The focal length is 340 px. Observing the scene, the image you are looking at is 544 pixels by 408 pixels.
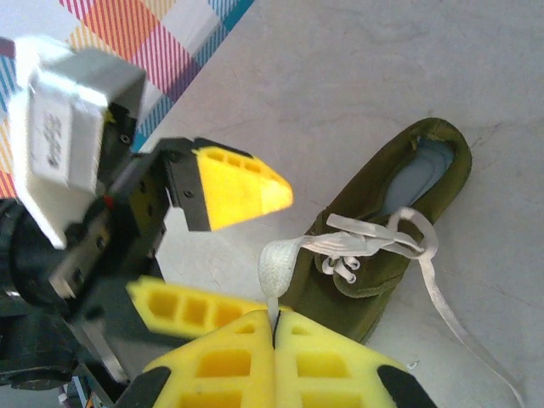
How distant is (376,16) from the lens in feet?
1.41

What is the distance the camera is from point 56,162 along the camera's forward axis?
0.12 metres

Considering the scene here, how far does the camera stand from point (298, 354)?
7.0 cm

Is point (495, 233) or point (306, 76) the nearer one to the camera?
point (495, 233)

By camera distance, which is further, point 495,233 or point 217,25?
point 217,25

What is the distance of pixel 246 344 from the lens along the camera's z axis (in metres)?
0.07

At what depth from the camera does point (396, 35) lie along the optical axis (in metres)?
0.40

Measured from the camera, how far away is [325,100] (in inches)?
16.52

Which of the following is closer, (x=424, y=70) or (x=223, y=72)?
(x=424, y=70)

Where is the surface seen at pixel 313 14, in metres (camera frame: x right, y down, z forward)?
(0.067, -0.283, 0.491)

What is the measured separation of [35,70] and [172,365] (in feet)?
0.34

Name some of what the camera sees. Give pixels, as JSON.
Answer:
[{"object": "lace", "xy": [276, 263]}]

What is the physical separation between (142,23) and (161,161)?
46.0 cm

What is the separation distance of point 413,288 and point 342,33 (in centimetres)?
34.3

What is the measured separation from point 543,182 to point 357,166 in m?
0.16

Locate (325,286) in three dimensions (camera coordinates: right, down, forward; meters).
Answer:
(0.050, 0.072, 0.294)

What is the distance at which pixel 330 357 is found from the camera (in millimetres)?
71

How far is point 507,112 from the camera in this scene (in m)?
0.31
